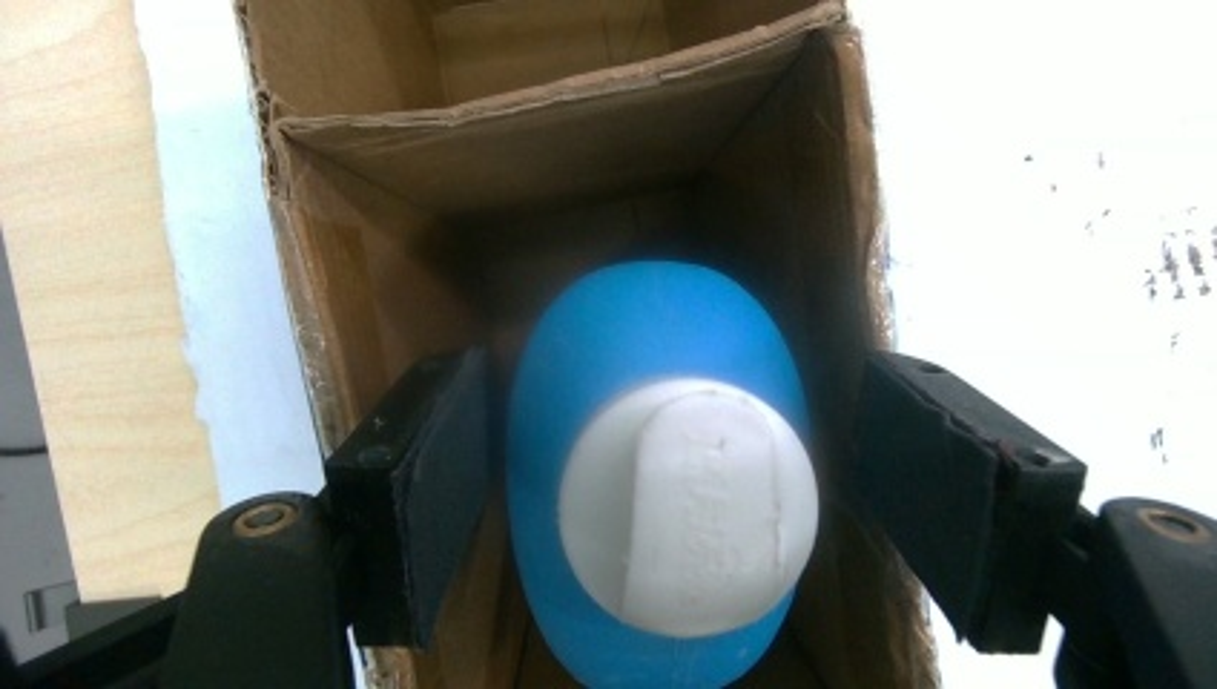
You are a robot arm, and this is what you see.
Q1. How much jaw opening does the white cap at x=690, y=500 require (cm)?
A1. Just about 2.6 centimeters.

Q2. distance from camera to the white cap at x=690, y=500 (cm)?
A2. Looks like 6.0 centimeters.

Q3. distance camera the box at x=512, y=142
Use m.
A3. Roughly 0.123 meters from the viewpoint.

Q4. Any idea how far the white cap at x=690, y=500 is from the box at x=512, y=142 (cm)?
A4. 8.8 centimeters

